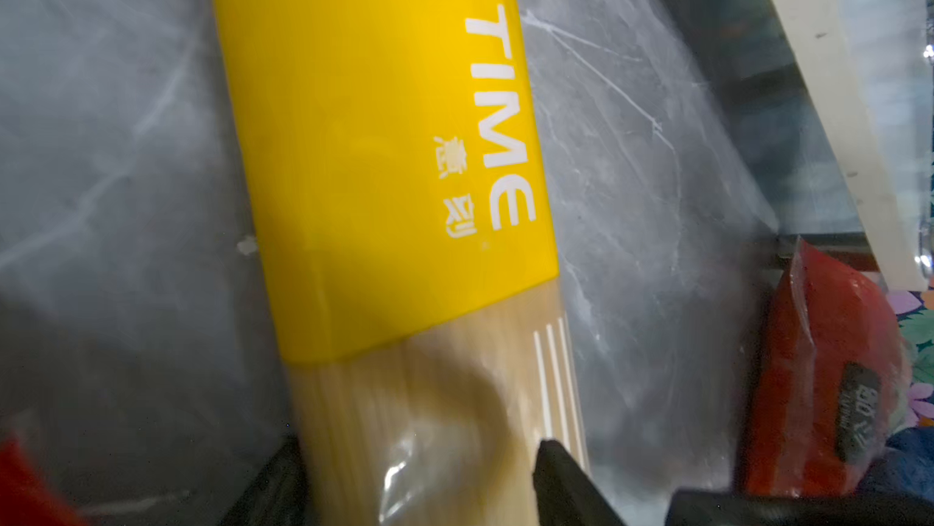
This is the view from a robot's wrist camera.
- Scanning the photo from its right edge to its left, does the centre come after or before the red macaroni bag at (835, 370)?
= after
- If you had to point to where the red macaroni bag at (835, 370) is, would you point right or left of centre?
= right
